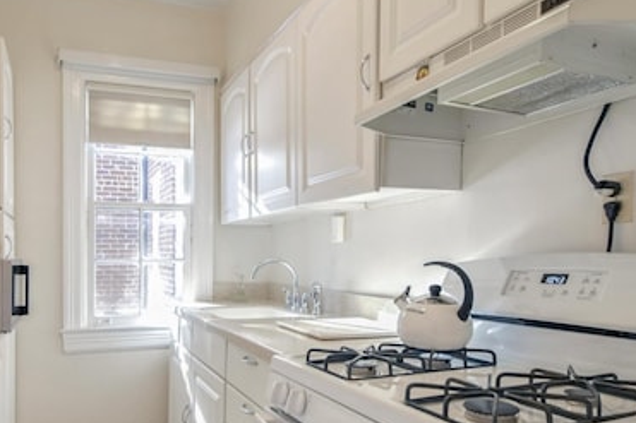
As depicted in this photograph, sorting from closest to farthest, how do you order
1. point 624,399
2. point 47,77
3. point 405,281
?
point 624,399 → point 405,281 → point 47,77

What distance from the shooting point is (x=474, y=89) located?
4.01 feet

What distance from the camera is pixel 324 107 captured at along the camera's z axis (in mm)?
1769

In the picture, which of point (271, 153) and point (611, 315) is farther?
point (271, 153)

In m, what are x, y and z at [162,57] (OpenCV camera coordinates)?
(-0.96, -0.94, 2.90)

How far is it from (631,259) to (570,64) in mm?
414

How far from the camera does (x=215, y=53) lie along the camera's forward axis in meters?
3.07

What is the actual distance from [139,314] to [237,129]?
1.24 m

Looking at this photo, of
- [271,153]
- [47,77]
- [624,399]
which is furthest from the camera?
[47,77]

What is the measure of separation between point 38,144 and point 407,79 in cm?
211

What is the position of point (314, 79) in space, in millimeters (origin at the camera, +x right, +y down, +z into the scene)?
(-26, -482, 1842)

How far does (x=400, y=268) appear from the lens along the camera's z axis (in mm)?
1851

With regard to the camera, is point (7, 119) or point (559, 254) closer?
point (559, 254)

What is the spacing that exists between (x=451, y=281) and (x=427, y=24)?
2.24 ft

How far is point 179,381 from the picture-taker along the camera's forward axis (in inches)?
93.9

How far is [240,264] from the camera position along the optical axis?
9.76ft

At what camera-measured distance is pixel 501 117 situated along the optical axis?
4.92 feet

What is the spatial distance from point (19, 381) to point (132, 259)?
35.7 inches

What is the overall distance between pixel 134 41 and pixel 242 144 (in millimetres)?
1029

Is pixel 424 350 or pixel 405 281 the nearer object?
pixel 424 350

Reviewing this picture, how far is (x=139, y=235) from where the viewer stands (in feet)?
9.17

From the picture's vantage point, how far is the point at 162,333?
2.73 metres

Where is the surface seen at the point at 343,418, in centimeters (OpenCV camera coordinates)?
(4, 39, 91)
